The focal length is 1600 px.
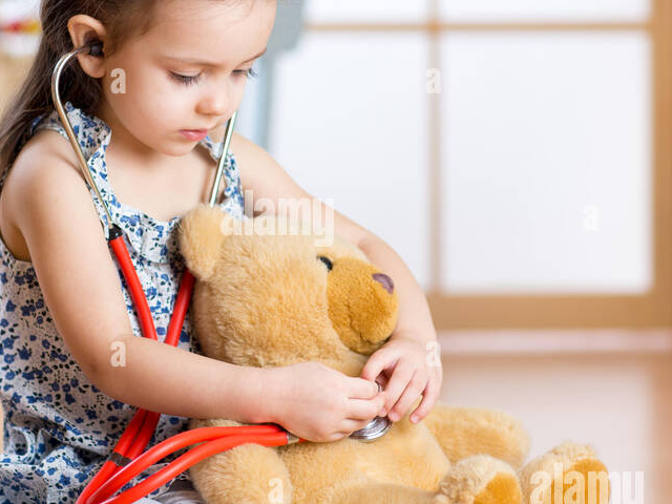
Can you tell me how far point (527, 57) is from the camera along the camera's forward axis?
344cm

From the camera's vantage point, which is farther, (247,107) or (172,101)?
(247,107)

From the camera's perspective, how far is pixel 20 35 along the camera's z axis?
2951 mm

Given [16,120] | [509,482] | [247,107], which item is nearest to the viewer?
[509,482]

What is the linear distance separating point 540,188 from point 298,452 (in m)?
2.35

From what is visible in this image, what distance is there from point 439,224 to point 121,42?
87.9 inches

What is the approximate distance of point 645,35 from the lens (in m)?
3.45

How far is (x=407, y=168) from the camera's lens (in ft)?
11.2

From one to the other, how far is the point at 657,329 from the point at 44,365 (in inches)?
92.6

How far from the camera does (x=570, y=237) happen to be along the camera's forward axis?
3447 mm

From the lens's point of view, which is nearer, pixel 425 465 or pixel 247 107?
pixel 425 465

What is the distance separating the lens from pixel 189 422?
1.23m

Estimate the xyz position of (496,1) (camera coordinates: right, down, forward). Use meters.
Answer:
(0.34, -0.53, 3.43)

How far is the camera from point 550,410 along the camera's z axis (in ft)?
7.47

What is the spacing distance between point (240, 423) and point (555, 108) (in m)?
2.40

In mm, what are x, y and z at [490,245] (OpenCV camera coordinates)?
(330, -14, 3431)

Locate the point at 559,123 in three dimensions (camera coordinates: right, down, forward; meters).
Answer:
(0.48, -0.27, 3.44)

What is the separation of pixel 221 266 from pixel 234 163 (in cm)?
18

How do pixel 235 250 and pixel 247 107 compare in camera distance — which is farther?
pixel 247 107

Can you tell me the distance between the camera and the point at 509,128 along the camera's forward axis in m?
3.43

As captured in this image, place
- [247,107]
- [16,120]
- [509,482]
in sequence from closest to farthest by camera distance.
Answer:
[509,482] < [16,120] < [247,107]

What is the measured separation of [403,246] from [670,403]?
3.76 ft

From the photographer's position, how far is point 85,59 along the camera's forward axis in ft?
4.07
